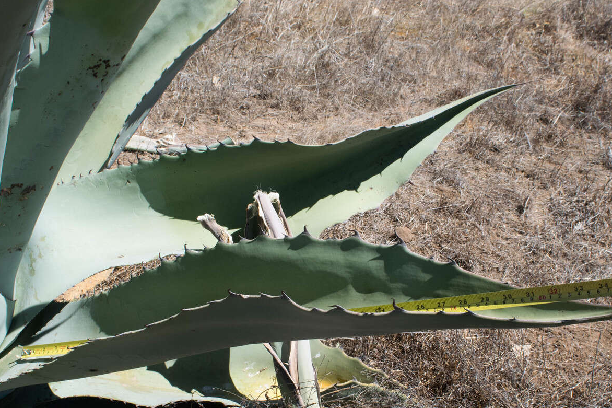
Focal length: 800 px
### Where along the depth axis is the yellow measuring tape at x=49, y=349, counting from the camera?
Roughly 89 cm from the viewpoint.

